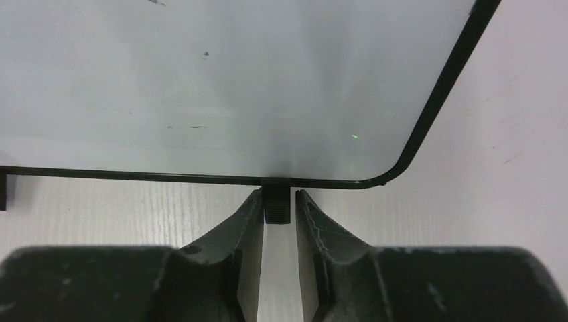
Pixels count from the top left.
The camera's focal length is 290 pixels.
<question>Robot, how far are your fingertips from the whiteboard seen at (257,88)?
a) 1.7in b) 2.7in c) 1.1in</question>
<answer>b</answer>
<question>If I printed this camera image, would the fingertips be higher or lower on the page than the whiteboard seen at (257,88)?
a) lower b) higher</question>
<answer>a</answer>
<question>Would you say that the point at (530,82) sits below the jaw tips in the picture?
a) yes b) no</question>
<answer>b</answer>
